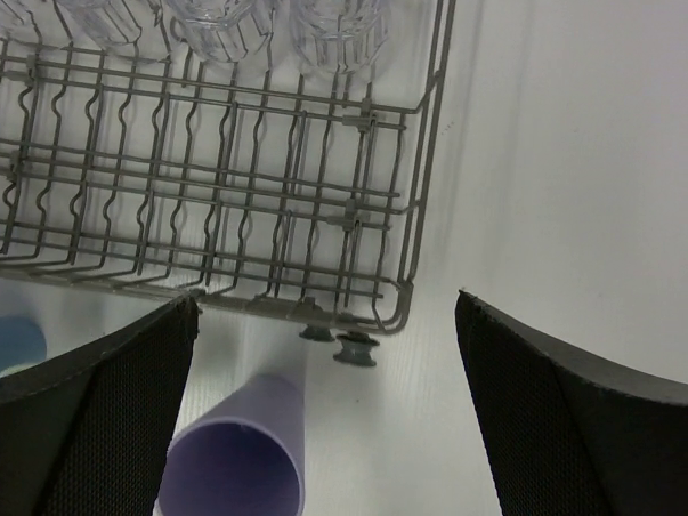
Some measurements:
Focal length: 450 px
With pixel rows counted downward from the top edge, which has the larger row number, the blue cup at column 8, row 344 or the lilac-purple cup at column 236, row 461? Return JSON.
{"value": "the lilac-purple cup"}
To set a cup at the far right of the pair in the image, next to which object should it go, the blue cup at column 8, row 344 or the lilac-purple cup at column 236, row 461? Return JSON.
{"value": "the lilac-purple cup"}
Which way should the gripper drift, left or right, to bump into the blue cup at column 8, row 344? Return JSON.
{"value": "left"}
